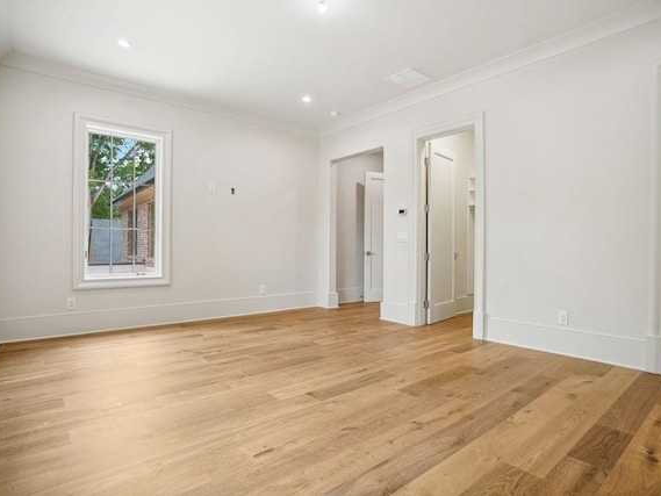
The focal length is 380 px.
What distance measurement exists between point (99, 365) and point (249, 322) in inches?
77.6

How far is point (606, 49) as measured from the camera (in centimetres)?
312

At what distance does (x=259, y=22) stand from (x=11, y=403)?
10.7 ft

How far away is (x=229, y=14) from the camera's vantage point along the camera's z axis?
310 centimetres

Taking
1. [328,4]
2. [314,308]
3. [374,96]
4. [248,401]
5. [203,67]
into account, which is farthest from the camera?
[314,308]

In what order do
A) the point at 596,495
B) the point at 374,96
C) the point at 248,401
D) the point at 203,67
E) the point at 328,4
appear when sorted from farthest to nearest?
the point at 374,96, the point at 203,67, the point at 328,4, the point at 248,401, the point at 596,495

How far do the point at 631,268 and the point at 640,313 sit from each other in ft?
1.15

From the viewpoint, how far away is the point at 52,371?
2.99m

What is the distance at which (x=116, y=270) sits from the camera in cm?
458

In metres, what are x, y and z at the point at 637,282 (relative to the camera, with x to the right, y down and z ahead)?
(2.44, 0.28, 2.94)

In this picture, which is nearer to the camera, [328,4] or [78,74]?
[328,4]

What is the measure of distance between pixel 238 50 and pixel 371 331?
3.24m

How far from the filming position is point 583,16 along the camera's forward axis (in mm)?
3021

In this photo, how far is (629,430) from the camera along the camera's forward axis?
77.7 inches

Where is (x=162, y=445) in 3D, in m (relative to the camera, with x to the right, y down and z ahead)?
(-0.82, 0.96, 1.87)

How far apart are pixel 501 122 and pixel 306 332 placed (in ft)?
10.0

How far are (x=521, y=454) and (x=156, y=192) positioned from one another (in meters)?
4.65

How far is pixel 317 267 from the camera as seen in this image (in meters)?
6.29

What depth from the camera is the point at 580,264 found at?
10.7 feet

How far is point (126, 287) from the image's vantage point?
4.53 metres

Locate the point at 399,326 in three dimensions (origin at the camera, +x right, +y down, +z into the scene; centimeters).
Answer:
(84, 97, 462)

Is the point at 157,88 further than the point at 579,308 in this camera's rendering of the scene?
Yes

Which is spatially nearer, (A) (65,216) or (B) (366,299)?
(A) (65,216)
